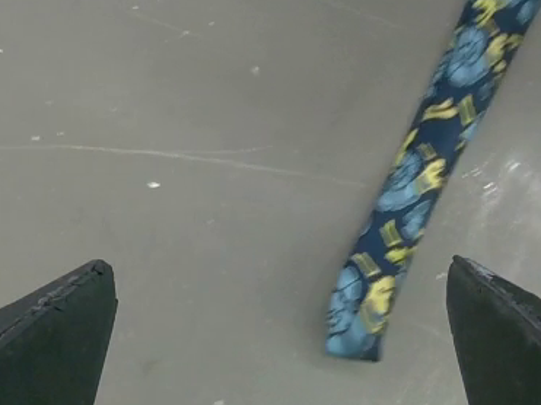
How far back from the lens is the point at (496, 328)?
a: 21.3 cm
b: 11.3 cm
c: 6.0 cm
b

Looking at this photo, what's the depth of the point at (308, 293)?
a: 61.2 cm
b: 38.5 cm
b

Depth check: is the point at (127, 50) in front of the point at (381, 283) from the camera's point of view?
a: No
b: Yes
a

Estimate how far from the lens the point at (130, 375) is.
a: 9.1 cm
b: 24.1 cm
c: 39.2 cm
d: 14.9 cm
c

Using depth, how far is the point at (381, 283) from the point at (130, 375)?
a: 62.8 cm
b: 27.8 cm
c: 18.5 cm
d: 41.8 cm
c

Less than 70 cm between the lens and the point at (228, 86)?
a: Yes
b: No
a

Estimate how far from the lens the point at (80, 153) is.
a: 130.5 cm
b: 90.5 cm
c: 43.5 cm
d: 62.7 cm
c

